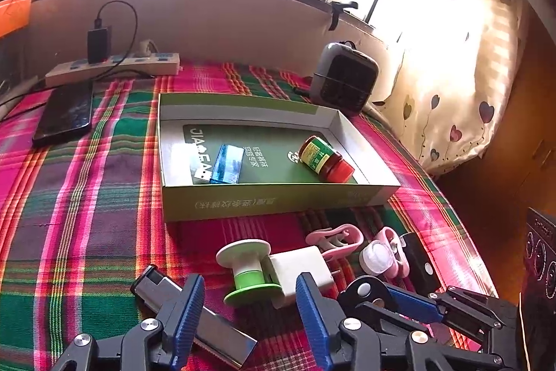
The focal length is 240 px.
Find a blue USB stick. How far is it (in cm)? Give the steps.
Pixel: (226, 170)
Opposite edges: (214, 162), (240, 169)
Span in pixels = sqrt((240 - 214)**2 + (169 - 162)**2) = 27 px
Actual span ~ 2.2 cm
Depth = focal length * actual span / span in pixels = 240 * 2.2 / 27 = 19.6 cm
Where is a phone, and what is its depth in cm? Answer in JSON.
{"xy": [66, 117], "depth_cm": 19.8}
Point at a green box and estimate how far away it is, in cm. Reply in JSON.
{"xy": [194, 123], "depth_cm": 24.5}
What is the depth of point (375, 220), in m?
0.227
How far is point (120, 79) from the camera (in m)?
0.298
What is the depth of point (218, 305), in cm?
13.6
